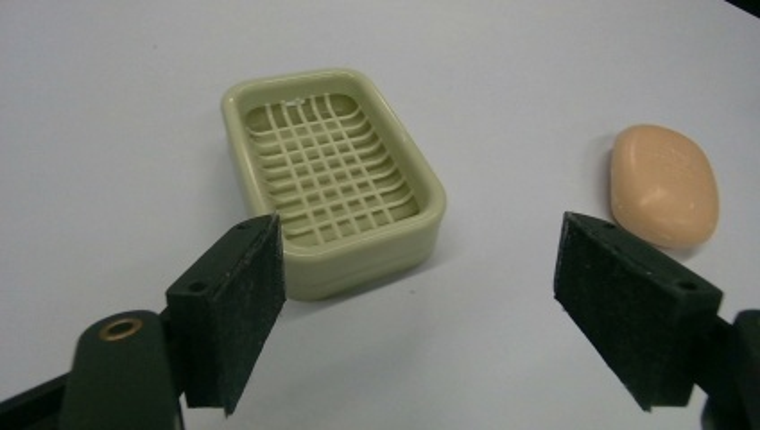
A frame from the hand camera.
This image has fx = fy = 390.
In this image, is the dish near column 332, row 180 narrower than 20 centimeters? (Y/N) Y
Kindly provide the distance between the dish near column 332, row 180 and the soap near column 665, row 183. about 180 millimeters
